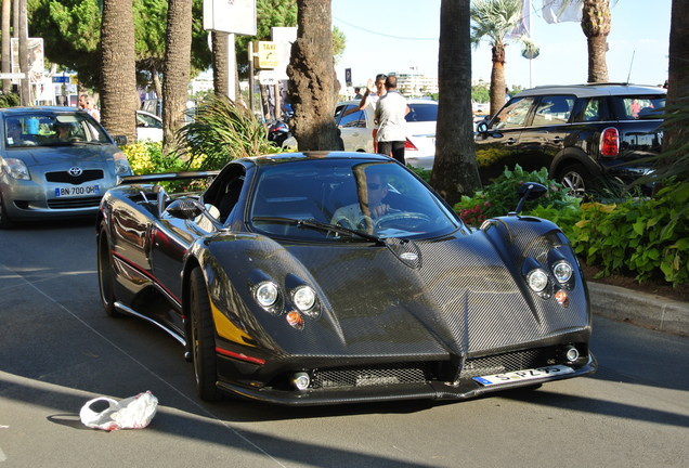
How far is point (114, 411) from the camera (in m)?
4.844
